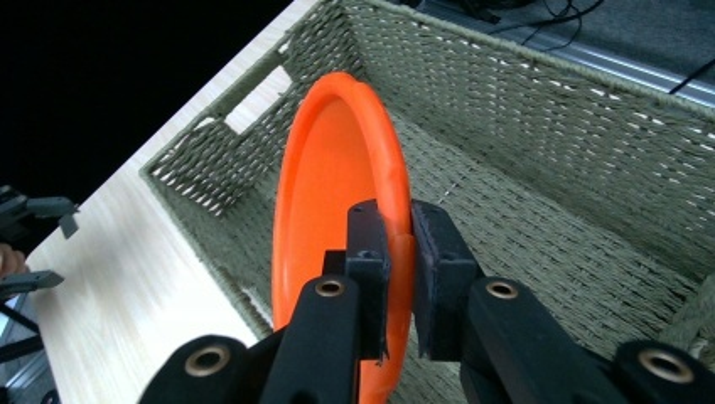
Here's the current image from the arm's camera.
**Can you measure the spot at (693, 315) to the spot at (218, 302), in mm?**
387 millimeters.

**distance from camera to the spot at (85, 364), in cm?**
40.8 centimeters.

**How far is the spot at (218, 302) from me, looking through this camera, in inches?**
15.1 inches.

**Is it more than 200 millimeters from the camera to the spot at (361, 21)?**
Yes.

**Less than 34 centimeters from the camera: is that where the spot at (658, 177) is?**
Yes.

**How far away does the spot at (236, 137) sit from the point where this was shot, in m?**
0.376 meters.

